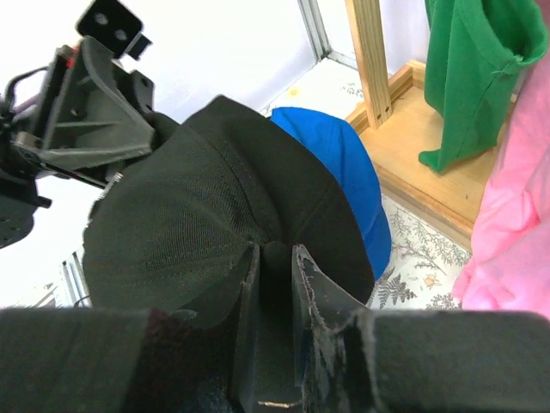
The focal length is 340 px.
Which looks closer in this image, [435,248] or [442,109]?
[442,109]

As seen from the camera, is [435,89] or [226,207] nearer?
[226,207]

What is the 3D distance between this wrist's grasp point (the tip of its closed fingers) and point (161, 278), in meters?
0.054

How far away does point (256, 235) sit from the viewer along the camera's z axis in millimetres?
147

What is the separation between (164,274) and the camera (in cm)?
15.2

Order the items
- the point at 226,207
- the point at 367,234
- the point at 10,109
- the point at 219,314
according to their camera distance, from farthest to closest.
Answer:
the point at 367,234, the point at 10,109, the point at 226,207, the point at 219,314

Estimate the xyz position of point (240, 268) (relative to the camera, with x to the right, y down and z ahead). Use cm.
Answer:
(-1.3, 1.9, 11.2)

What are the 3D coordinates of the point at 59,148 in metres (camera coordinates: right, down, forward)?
(-0.147, -0.042, 0.225)

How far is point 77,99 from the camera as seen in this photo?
23.8cm

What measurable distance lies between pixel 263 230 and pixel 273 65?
74.1cm

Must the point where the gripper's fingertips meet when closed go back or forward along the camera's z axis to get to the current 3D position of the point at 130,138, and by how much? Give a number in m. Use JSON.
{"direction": "forward", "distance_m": 0.058}

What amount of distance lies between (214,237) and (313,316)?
0.274 feet

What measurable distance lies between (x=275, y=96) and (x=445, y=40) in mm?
555

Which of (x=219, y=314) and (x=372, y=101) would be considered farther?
(x=372, y=101)

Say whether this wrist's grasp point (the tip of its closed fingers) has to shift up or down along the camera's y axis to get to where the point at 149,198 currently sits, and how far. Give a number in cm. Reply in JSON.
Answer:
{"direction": "up", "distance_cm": 2.4}

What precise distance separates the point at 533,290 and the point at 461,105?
198mm

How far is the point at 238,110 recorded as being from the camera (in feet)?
0.608

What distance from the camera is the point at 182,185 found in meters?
0.157

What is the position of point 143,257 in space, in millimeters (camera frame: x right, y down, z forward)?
(-63, 22, 156)

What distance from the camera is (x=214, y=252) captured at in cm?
14.7

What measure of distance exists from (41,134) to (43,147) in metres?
0.021

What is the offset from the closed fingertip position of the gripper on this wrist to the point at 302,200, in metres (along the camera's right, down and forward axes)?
(0.013, -0.024, 0.020)

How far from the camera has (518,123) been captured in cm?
37.6

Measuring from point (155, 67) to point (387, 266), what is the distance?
0.560 meters

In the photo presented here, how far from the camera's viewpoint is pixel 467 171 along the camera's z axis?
53.0cm

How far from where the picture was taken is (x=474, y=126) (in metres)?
0.405

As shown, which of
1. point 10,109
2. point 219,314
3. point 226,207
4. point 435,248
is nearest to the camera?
point 219,314
